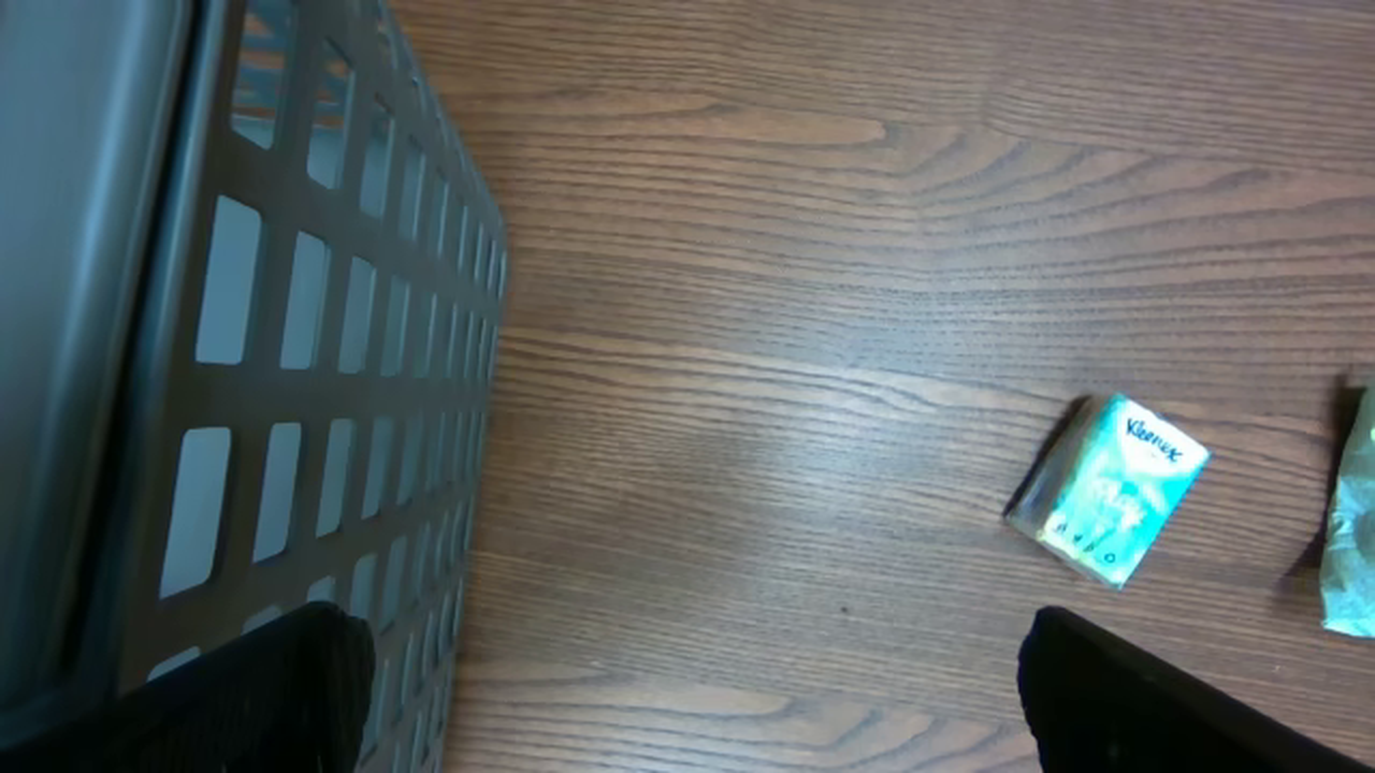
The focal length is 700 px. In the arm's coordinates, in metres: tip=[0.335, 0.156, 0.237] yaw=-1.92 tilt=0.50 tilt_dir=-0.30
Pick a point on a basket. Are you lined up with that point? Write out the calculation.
Basket: at (344, 366)
Spot straight below the gripper: (701, 481)
Offset right in the picture: about -0.076 m
Offset up in the picture: about 0.040 m
Picture right, in the arm's axes = (cos(yaw), sin(yaw)) = (cos(-1.92), sin(-1.92)) = (-0.342, -0.940)
Picture up, in the arm's axes = (-sin(yaw), cos(yaw)) = (0.940, -0.342)
Move = offset right * picture right + offset up * picture up = -0.076 * (-0.342, -0.940) + 0.040 * (0.940, -0.342) = (0.064, 0.058) m
New position = tip + move = (0.335, 0.156) + (0.064, 0.058) = (0.399, 0.214) m
Distance to move = sqrt(0.064^2 + 0.058^2) = 0.086 m
Lined up (within 0.02 m)? 0.086 >= 0.02, so no
